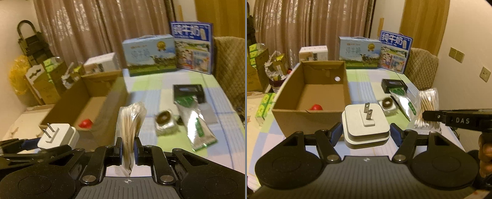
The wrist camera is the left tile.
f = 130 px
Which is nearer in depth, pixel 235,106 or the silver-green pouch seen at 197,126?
The silver-green pouch seen at 197,126.

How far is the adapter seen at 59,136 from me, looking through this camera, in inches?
Around 7.0 in.

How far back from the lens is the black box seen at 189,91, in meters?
Around 0.456 m.

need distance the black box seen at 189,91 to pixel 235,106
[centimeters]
Around 61.4 cm.

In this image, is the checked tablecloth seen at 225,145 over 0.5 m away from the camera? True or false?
False.

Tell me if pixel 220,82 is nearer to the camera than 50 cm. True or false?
False.

